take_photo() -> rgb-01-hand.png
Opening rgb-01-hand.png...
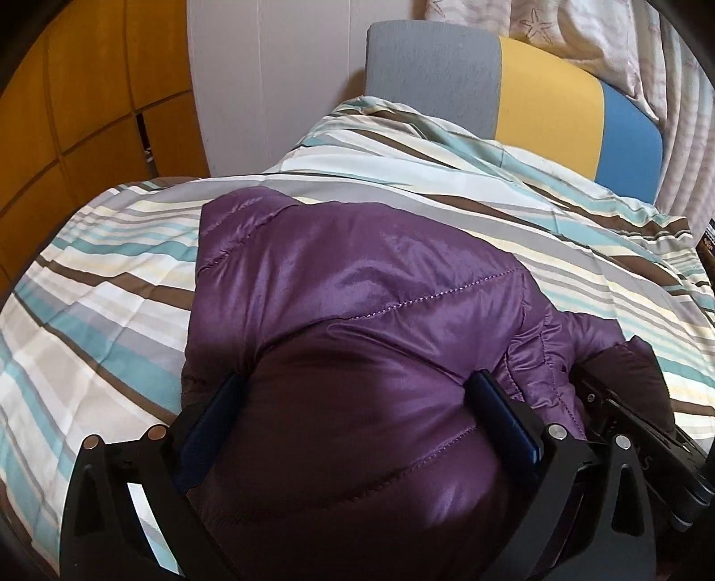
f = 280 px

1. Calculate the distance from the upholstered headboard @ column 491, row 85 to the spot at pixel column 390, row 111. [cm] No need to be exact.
It comes to 31 centimeters.
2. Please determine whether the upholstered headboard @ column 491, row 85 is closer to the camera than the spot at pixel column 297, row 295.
nope
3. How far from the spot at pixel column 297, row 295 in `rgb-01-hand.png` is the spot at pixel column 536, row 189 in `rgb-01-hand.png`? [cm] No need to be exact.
About 72 centimeters, straight-line.
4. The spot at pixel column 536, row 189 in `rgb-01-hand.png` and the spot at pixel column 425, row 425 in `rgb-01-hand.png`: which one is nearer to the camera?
Should be the spot at pixel column 425, row 425 in `rgb-01-hand.png`.
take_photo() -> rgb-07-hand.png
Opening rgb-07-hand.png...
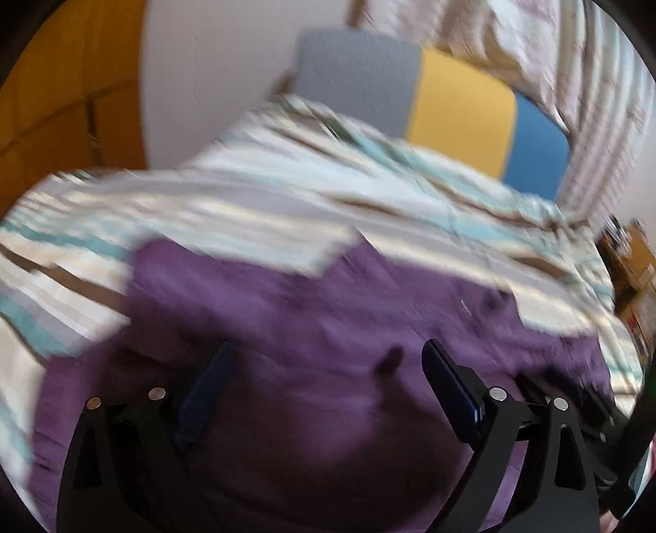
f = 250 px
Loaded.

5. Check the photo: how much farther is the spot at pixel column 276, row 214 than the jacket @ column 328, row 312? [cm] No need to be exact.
Approximately 10 centimeters.
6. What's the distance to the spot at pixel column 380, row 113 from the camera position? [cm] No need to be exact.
Somewhere near 64 centimeters.
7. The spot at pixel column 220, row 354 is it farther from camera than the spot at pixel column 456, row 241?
nope
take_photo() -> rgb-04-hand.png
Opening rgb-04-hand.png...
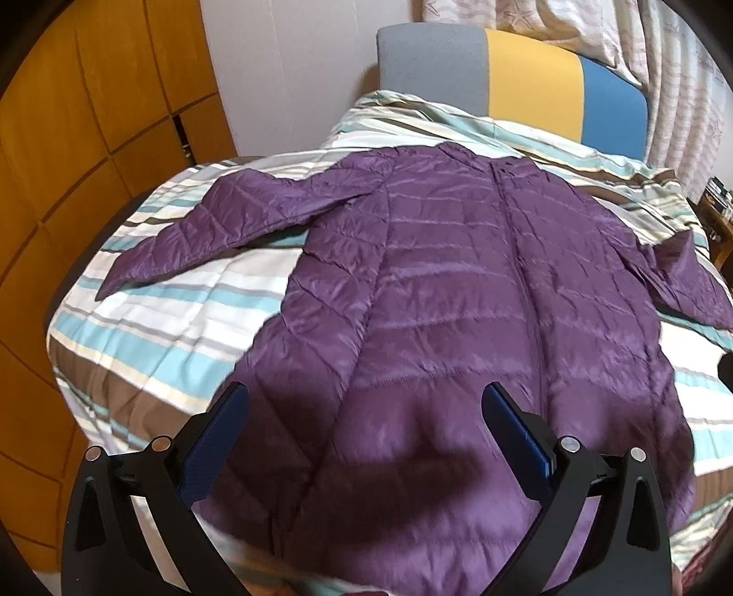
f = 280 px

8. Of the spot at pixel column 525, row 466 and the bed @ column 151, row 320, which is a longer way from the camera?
My answer is the bed @ column 151, row 320.
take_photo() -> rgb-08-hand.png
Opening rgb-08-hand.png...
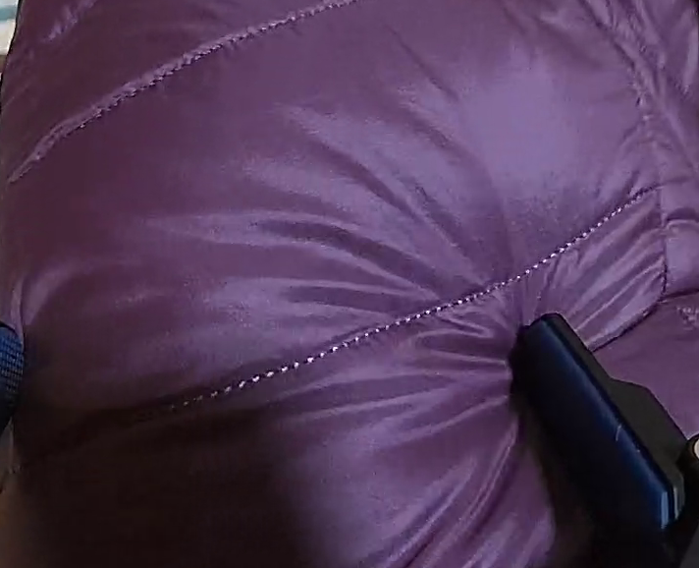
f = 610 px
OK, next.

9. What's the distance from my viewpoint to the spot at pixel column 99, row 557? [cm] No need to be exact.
9 centimeters.
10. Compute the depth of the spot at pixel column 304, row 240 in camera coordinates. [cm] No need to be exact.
It's 10 centimeters away.
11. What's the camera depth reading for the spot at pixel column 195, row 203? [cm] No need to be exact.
It's roughly 10 centimeters from the lens.
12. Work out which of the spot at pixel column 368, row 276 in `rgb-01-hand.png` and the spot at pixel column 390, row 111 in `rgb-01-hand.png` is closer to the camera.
The spot at pixel column 368, row 276 in `rgb-01-hand.png` is closer.
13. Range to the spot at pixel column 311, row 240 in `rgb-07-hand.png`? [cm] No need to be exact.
About 24 centimeters.
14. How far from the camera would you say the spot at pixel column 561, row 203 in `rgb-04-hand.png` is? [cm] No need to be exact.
The depth is 34 centimeters.
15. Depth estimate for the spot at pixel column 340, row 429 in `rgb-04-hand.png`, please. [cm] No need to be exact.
The camera is 17 centimeters from the spot at pixel column 340, row 429 in `rgb-04-hand.png`.
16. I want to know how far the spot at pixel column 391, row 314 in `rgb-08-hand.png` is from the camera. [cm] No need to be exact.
Close to 11 centimeters.
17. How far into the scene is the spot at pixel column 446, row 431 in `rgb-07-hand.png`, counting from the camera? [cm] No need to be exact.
Around 12 centimeters.
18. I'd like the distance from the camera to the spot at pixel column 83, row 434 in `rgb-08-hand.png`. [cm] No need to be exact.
The spot at pixel column 83, row 434 in `rgb-08-hand.png` sits about 10 centimeters away.
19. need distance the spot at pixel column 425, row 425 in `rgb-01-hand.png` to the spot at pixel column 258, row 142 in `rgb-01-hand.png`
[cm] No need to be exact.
Close to 142 centimeters.
